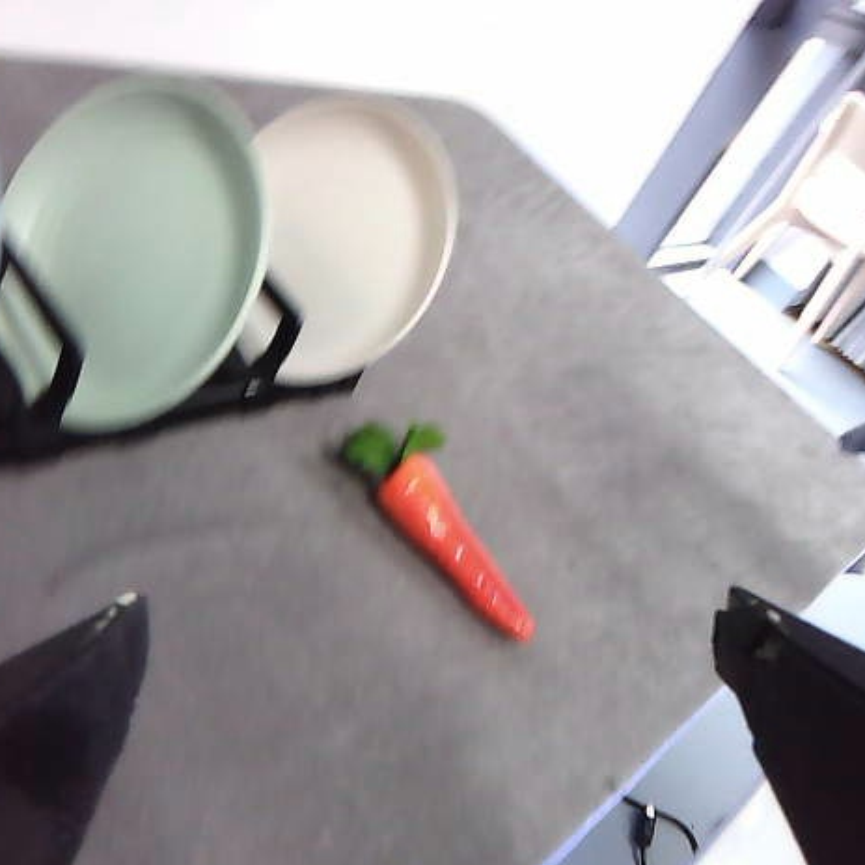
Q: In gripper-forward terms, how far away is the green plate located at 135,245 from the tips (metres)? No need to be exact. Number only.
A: 0.40
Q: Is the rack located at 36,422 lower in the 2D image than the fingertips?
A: no
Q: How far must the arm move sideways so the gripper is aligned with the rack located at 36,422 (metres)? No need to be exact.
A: 0.22 left
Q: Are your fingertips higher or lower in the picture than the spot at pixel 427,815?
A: higher
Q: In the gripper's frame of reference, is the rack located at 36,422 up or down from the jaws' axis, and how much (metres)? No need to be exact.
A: 0.08 down
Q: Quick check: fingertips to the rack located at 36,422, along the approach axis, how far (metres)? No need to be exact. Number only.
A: 0.33
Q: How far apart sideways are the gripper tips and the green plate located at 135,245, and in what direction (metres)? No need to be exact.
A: 0.18 left
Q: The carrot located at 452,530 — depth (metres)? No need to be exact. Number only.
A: 0.55
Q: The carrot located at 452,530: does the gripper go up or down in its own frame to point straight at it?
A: down
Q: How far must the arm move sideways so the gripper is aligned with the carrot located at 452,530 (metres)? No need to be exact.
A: 0.01 right
